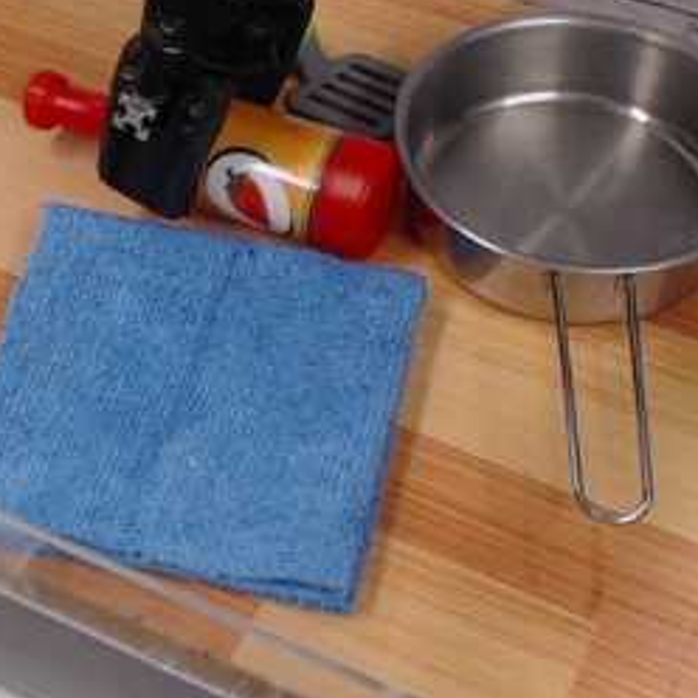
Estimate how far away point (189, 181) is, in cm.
44.6
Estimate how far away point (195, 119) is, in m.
0.431
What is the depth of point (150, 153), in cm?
45.3
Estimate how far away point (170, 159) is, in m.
0.451
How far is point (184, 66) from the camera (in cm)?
42.6
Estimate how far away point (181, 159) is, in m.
0.440
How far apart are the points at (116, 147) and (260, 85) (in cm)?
5.6
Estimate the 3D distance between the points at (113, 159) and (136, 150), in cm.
0.7
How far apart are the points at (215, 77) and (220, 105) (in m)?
0.007
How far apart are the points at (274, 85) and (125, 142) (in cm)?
5.5
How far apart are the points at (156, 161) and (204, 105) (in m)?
0.031
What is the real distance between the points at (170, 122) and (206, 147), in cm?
1.2
